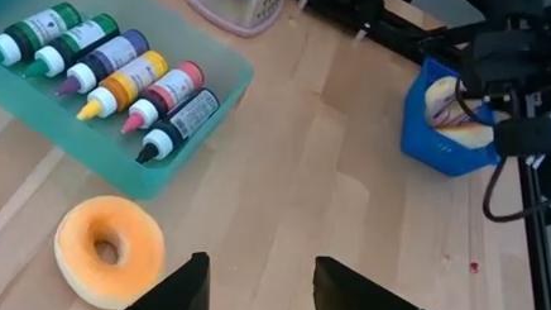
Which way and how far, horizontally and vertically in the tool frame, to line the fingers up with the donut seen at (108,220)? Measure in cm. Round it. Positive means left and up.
[11, -7]

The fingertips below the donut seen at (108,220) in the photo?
yes

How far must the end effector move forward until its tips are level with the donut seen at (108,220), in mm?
214

